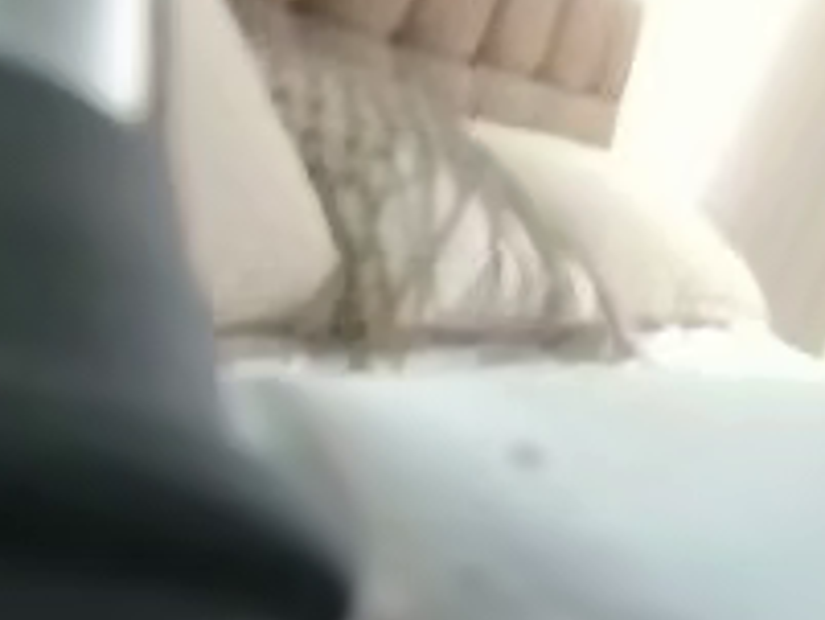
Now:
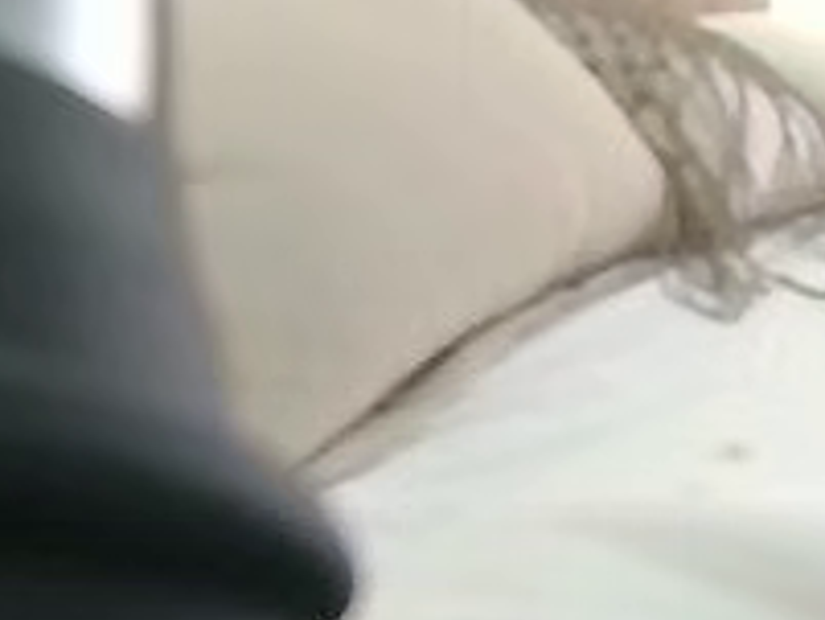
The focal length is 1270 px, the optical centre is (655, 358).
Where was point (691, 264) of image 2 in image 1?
[328, 354]
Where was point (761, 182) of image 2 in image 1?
[446, 296]
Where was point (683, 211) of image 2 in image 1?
[345, 303]
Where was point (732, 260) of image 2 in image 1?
[378, 360]
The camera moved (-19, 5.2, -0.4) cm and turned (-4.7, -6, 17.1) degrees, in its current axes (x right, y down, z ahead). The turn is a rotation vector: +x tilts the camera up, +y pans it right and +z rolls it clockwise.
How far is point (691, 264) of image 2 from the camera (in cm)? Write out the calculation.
Match in image 1: (328, 354)
Lens distortion: small
With the camera's turn undone = (328, 354) rotated by (4.7, 6, -17.1) degrees = (462, 327)
Disparity in x = 462 - 691 = -229 px
Pixels from centre = 462 - 655 = -193 px
Depth = (focal length × move right - pixels from centre × move ahead) / disparity = (1270 × (-19) - (-193) × (-0.4)) / (-229) = (-24130 - 77.2) / (-229) = -24207.2 / (-229) = 105.7 cm
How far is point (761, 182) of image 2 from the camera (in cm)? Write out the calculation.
Match in image 1: (446, 296)
Lens distortion: small
With the camera's turn undone = (446, 296) rotated by (4.7, 6, -17.1) degrees = (554, 238)
Disparity in x = 554 - 761 = -207 px
Pixels from centre = 554 - 655 = -101 px
Depth = (focal length × move right - pixels from centre × move ahead) / disparity = (1270 × (-19) - (-101) × (-0.4)) / (-207) = (-24130 - 40.4) / (-207) = -24170.4 / (-207) = 116.8 cm
